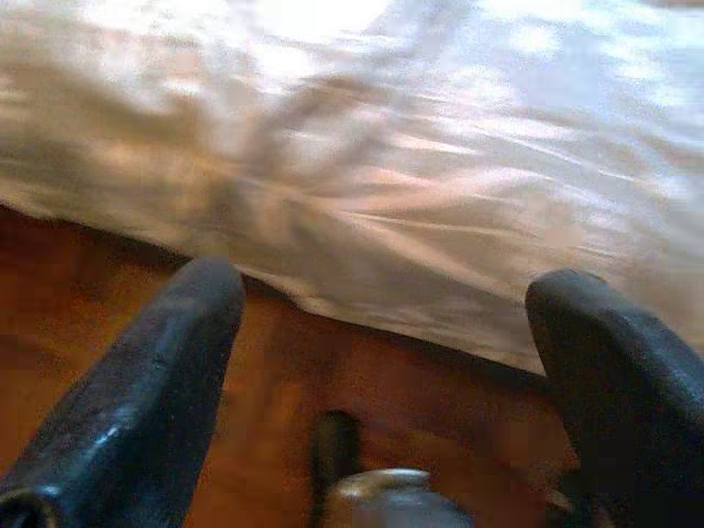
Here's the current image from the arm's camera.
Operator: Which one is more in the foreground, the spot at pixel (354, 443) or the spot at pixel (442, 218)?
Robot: the spot at pixel (442, 218)
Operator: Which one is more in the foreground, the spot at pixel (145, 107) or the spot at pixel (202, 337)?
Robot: the spot at pixel (202, 337)
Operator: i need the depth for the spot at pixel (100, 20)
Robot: 0.308 m
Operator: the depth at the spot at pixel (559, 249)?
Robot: 0.300 m
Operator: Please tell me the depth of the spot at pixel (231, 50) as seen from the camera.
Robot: 0.307 m
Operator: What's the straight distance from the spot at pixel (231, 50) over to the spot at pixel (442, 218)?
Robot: 0.187 m
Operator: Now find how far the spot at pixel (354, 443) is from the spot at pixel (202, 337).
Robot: 0.613 m
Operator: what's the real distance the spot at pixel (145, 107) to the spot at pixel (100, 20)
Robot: 0.070 m
